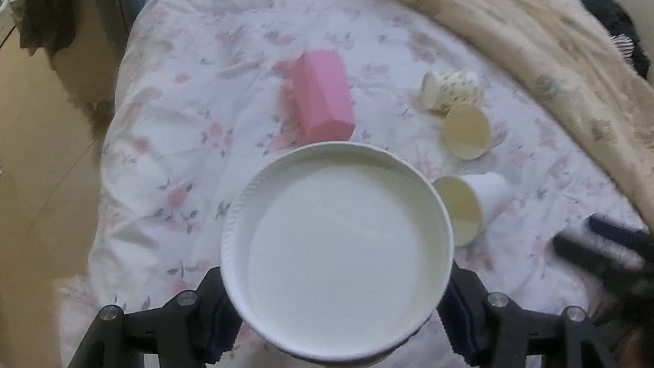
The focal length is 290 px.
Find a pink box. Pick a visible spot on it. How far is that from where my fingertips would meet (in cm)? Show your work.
Where the fingertips would meet: pixel (340, 243), depth ≈ 13.1 cm
Pink box: pixel (320, 78), depth ≈ 29.3 cm
Ahead = object depth - fingertip depth = 29.3 - 13.1 = 16.2 cm
Right of the fingertips ≈ -2.2 cm
Down from the fingertips ≈ -12.8 cm
Total distance = √(ahead² + right² + down²) = √(16.2² + (-2.2)² + (-12.8)²) = 20.8 cm
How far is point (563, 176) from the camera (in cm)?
36.4
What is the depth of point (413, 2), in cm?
50.5
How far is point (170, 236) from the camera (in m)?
0.214
